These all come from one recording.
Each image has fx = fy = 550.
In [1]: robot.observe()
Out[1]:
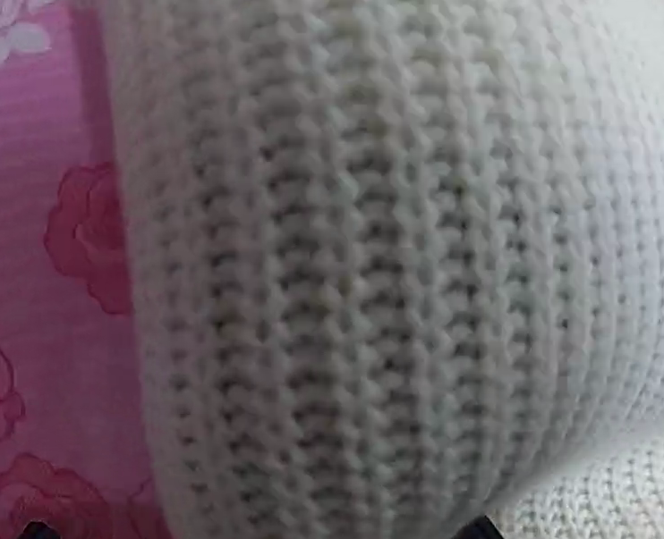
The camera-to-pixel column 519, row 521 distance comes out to 4.1 in.
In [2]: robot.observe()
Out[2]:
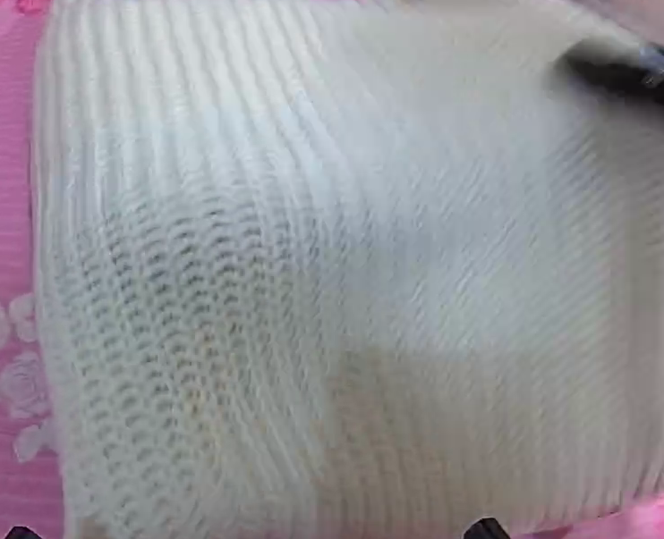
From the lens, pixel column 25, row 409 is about 6.2 in away.
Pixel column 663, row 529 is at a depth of 9.7 in.
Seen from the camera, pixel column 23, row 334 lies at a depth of 6.7 in.
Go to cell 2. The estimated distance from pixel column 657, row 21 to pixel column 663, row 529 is 23.3 in.
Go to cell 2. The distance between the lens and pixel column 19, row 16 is 10.0 in.
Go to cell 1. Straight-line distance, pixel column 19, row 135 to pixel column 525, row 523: 5.9 in.
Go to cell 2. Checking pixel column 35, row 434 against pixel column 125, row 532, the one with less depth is pixel column 125, row 532.
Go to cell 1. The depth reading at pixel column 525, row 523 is 4.1 in.
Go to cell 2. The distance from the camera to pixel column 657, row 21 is 21.6 in.
